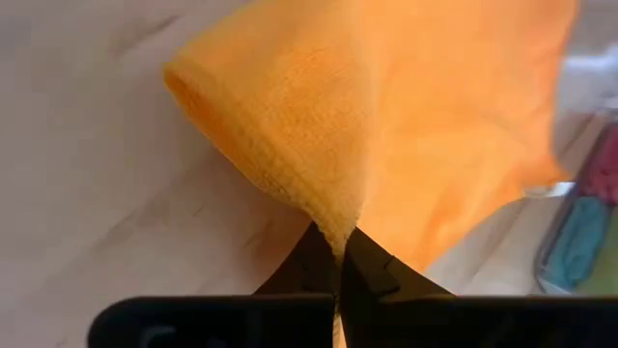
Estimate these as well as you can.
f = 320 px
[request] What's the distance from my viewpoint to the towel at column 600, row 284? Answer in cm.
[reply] 29.9
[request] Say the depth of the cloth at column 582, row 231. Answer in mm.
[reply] 325
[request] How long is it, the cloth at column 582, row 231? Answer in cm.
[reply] 10.1
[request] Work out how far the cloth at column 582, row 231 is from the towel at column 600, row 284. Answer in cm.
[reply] 5.3
